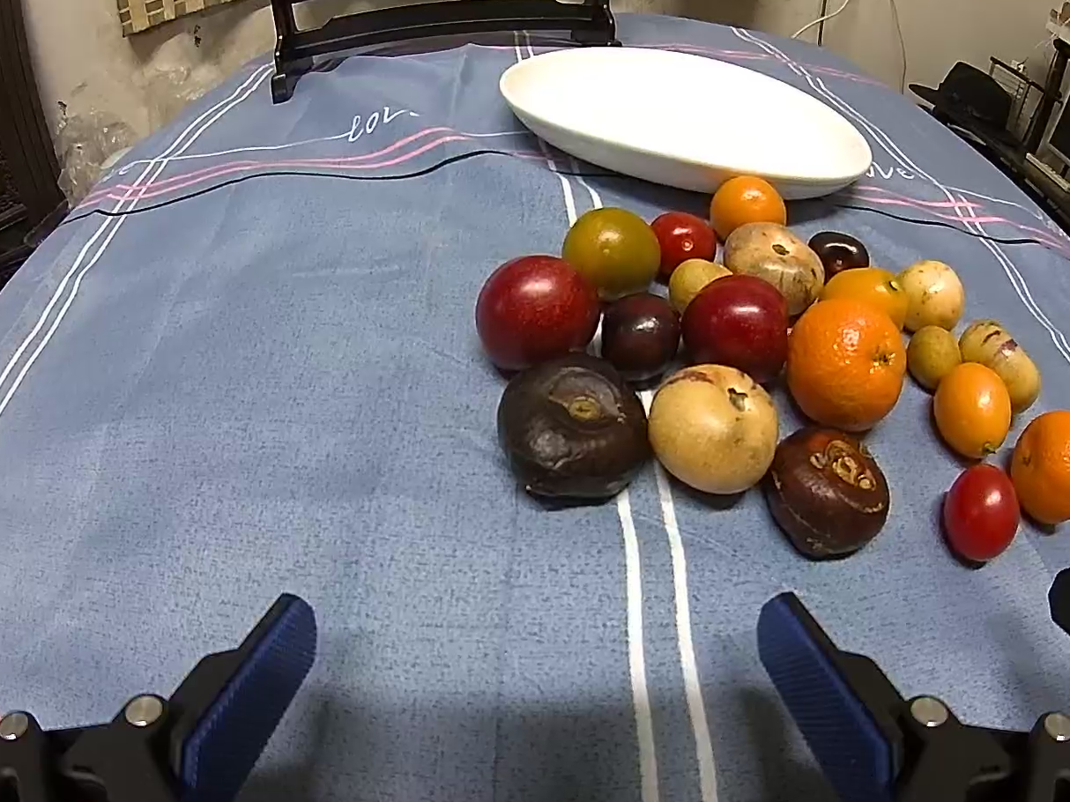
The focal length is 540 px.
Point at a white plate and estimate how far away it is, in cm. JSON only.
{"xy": [655, 115], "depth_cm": 33.3}
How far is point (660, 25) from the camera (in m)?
0.547
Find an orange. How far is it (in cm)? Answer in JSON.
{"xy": [845, 366], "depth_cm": 15.1}
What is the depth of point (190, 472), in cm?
16.0
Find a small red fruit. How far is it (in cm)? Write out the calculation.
Position in the image: (537, 310)
Opposite edges: (477, 327), (593, 288)
Size in pixels = √((593 − 477)² + (327 − 288)²) = 122 px
Real size ≈ 4.0 cm
Distance = focal length × real size ÷ size in pixels = 540 × 4.0 ÷ 122 = 17.7 cm
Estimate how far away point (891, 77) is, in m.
0.955
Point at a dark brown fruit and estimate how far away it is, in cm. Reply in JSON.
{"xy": [826, 493], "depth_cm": 13.8}
